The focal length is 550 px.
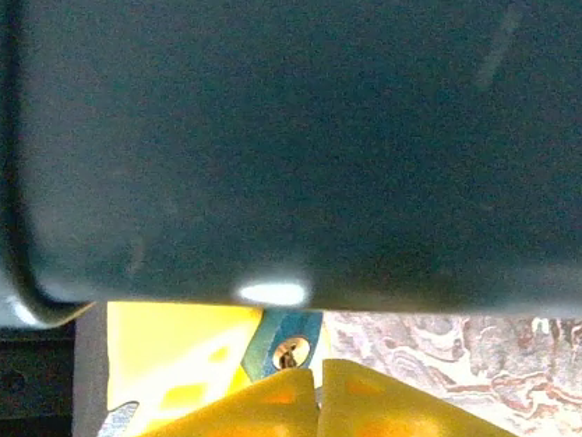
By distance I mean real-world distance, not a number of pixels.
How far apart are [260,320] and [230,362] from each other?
0.01 metres

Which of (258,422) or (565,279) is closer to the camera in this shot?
(565,279)

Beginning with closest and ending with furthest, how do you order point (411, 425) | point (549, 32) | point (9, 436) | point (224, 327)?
point (549, 32) < point (411, 425) < point (224, 327) < point (9, 436)

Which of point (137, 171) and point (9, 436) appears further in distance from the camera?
point (9, 436)

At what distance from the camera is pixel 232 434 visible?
0.07 m

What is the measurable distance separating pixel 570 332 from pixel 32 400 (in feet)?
0.48

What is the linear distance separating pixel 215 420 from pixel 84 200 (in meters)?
0.04

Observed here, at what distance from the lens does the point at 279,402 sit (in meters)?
0.08

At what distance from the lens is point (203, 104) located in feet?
0.16

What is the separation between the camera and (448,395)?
210 mm

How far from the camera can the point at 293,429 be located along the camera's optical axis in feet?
0.23

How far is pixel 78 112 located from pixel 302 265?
2.5 cm

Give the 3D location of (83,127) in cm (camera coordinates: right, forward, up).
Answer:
(-1.9, 5.1, 0.9)

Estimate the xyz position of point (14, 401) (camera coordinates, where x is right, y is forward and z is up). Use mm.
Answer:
(-76, 155, -50)

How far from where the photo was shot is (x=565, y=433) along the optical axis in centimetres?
14.6

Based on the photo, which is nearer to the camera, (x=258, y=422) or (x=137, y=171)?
(x=137, y=171)

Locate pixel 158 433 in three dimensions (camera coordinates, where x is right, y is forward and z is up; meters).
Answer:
(-0.017, 0.071, -0.027)

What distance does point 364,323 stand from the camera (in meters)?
0.29

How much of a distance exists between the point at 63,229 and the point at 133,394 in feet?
0.24

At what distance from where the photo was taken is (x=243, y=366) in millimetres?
120

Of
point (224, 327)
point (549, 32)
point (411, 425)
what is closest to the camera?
point (549, 32)

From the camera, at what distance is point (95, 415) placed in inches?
4.91

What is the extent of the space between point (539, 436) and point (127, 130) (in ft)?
0.51
